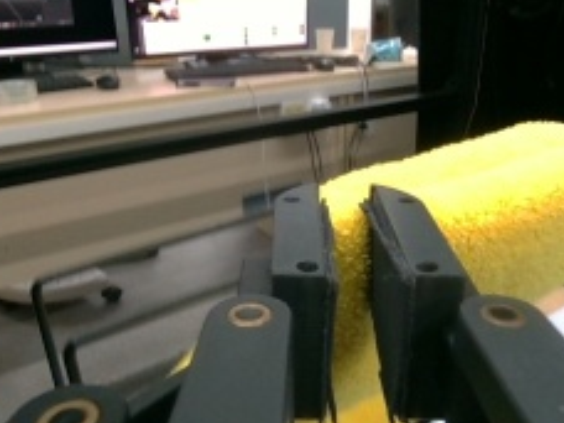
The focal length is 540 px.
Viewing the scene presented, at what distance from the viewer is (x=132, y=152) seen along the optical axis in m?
1.038

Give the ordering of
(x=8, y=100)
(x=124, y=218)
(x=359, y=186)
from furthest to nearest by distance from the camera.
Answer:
(x=124, y=218)
(x=8, y=100)
(x=359, y=186)

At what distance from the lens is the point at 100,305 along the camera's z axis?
6.044ft

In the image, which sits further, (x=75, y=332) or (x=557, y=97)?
(x=75, y=332)

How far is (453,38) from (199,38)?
79.4 centimetres

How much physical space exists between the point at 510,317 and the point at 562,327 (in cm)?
64.0

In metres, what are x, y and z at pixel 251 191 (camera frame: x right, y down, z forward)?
(-0.093, -0.061, 1.638)

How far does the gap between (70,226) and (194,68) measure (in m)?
0.624

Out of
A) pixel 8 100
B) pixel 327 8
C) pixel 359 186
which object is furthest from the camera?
pixel 327 8

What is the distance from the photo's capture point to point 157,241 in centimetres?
151.9

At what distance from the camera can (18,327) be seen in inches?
68.01

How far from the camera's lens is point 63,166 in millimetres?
970

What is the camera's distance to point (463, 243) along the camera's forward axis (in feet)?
0.385

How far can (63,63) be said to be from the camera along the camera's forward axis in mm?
1682

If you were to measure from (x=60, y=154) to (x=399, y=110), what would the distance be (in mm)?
848

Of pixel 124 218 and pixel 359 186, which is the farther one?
pixel 124 218

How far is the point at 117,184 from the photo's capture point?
1405mm

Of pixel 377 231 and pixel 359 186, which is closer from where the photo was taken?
pixel 377 231

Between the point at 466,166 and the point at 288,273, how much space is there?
0.090 metres

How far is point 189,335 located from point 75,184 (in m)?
0.606

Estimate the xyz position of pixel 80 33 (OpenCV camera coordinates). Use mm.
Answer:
(-596, -528, 1583)

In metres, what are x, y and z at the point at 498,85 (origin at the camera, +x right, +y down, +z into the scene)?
(0.618, -0.361, 1.513)

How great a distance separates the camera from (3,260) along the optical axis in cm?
130.7
